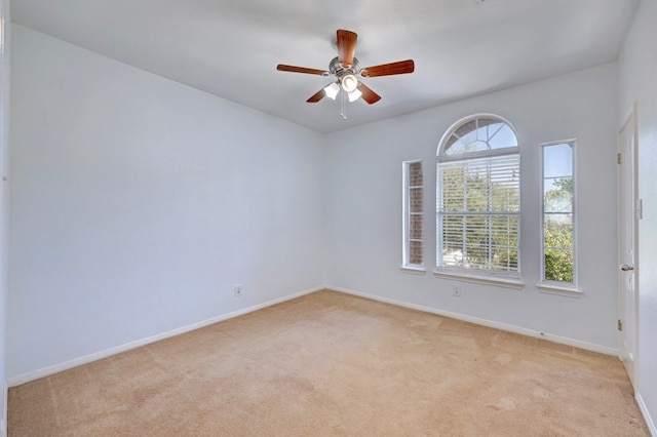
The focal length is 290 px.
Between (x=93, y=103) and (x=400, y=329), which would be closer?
(x=93, y=103)

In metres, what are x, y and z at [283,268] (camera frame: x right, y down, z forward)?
(-0.66, 0.74, 4.30)

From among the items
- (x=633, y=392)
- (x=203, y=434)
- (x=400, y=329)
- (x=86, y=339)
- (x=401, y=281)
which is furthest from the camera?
(x=401, y=281)

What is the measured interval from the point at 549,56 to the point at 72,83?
4133mm

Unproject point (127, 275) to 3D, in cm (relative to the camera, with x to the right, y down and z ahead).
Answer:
(-192, 54, 276)

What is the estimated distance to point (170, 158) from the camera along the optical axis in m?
3.07

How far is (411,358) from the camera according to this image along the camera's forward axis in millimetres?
2588

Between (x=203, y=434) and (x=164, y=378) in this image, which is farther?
(x=164, y=378)

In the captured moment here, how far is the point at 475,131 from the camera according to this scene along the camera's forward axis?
3.53 metres

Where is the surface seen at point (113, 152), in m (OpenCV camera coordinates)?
(-1.99, -0.61, 2.67)

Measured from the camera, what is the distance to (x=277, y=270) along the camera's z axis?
13.8 ft

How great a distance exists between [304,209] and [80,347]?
305 cm

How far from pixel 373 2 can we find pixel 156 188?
2.57m

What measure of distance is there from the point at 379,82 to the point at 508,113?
4.90 ft

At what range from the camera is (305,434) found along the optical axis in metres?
1.71

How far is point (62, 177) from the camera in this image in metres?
2.40

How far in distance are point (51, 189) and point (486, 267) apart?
4.35 m

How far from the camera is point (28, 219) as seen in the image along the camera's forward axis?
2248 millimetres

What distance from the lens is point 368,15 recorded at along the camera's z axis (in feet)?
6.71

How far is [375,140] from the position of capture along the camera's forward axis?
4344 mm

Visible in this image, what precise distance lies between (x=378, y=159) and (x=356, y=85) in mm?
2011

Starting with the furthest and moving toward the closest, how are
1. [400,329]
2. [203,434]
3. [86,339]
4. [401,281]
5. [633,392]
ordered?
[401,281] → [400,329] → [86,339] → [633,392] → [203,434]
